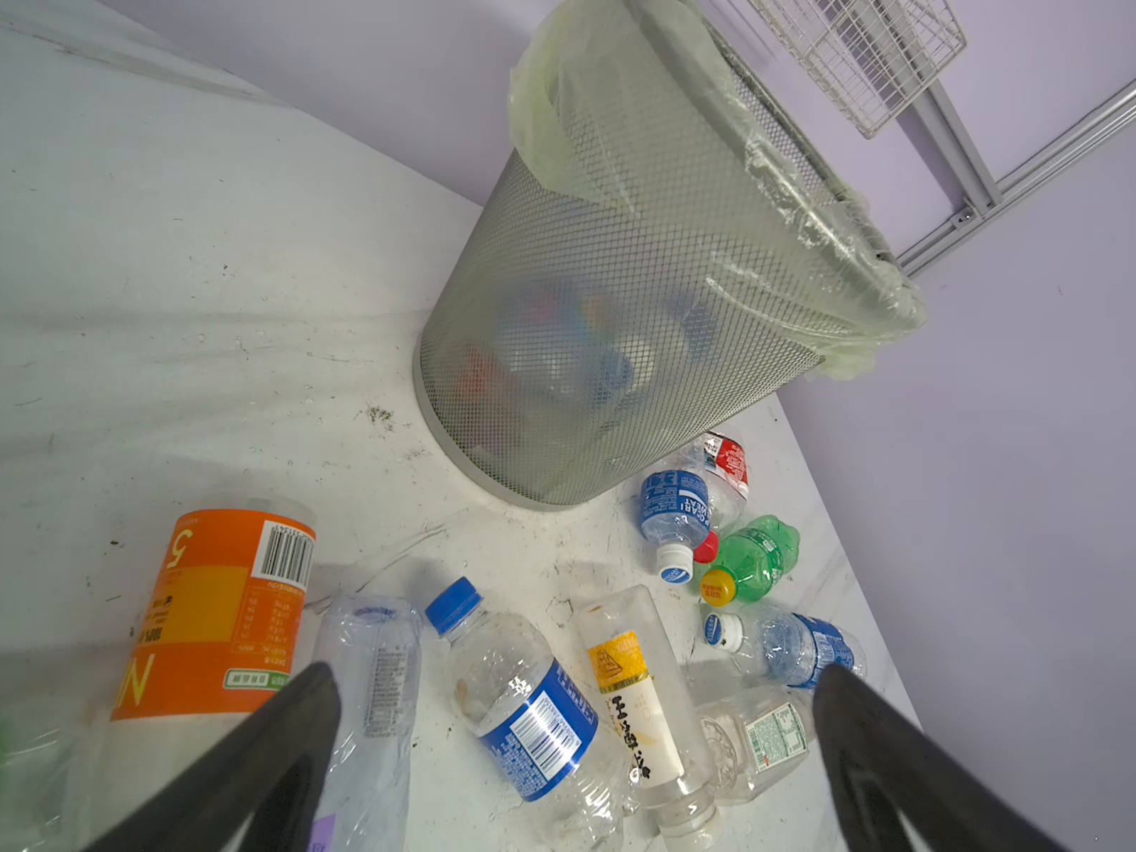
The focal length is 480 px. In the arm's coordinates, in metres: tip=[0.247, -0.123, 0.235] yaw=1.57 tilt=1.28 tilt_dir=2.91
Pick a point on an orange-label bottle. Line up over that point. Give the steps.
Orange-label bottle: pixel (221, 619)
Spot straight below the gripper: (300, 801)
Gap right in the image ≈ -0.062 m
Gap up in the image ≈ 0.048 m
Image right, in the arm's axes = (cos(yaw), sin(yaw)) = (cos(1.57), sin(1.57)) = (0.001, 1.000)
Image up, in the arm's axes = (-sin(yaw), cos(yaw)) = (-1.000, 0.001)
Move = gap right * image right + gap up * image up = -0.062 * (0.001, 1.000) + 0.048 * (-1.000, 0.001) = (-0.048, -0.062) m
Goal = tip + move = (0.247, -0.123) + (-0.048, -0.062) = (0.199, -0.185) m
Distance to move = sqrt((-0.048)^2 + (-0.062)^2) = 0.078 m
Lined up before the move (within 0.02 m)? 0.078 >= 0.02, so no
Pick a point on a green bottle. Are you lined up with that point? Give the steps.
Green bottle: pixel (757, 554)
Spot straight below the gripper: (300, 801)
Gap right in the image ≈ 0.338 m
Gap up in the image ≈ 0.196 m
Image right, in the arm's axes = (cos(yaw), sin(yaw)) = (cos(1.57), sin(1.57)) = (0.001, 1.000)
Image up, in the arm's axes = (-sin(yaw), cos(yaw)) = (-1.000, 0.001)
Move = gap right * image right + gap up * image up = 0.338 * (0.001, 1.000) + 0.196 * (-1.000, 0.001) = (-0.196, 0.338) m
Goal = tip + move = (0.247, -0.123) + (-0.196, 0.338) = (0.051, 0.215) m
Distance to move = sqrt((-0.196)^2 + 0.338^2) = 0.391 m
Lined up (within 0.02 m)? 0.391 >= 0.02, so no
